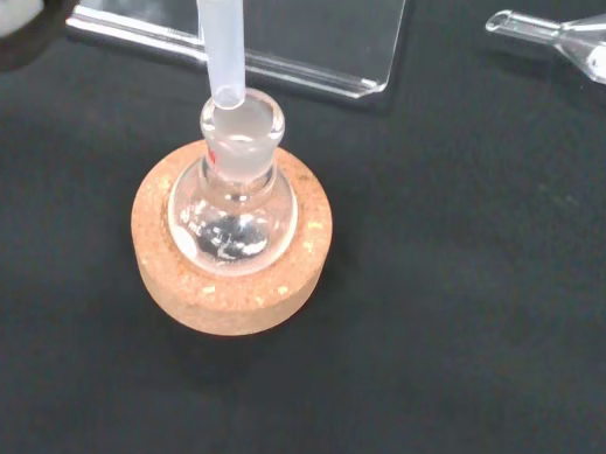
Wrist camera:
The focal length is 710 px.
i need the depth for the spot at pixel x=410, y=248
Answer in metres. The depth is 0.315 metres.
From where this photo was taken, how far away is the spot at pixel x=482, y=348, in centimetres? Somewhere near 29.7 centimetres.
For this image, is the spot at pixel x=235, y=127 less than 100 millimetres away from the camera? No
